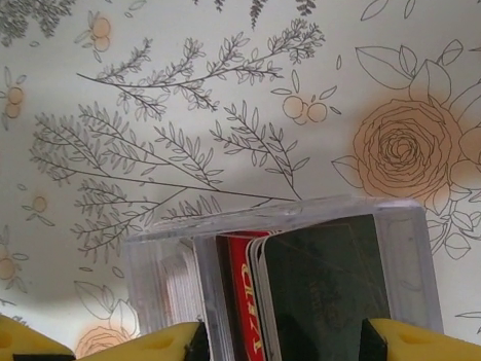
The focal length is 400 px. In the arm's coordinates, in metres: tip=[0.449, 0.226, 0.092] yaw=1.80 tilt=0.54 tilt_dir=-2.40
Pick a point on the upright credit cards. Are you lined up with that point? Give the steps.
Upright credit cards: at (308, 289)
Going straight down, the gripper lands at: (295, 326)
Gap right in the picture: about 0.003 m
Gap up in the picture: about 0.009 m
Picture right, in the arm's axes = (cos(yaw), sin(yaw)) = (cos(1.80), sin(1.80)) = (-0.227, 0.974)
Picture up, in the arm's axes = (-sin(yaw), cos(yaw)) = (-0.974, -0.227)
Move = gap right * picture right + gap up * picture up = 0.003 * (-0.227, 0.974) + 0.009 * (-0.974, -0.227) = (-0.009, 0.001) m
Goal = tip + move = (0.449, 0.226) + (-0.009, 0.001) = (0.440, 0.227) m
Length of the move = sqrt((-0.009)^2 + 0.001^2) = 0.009 m
Lined up (within 0.02 m)? 0.009 < 0.02, so yes
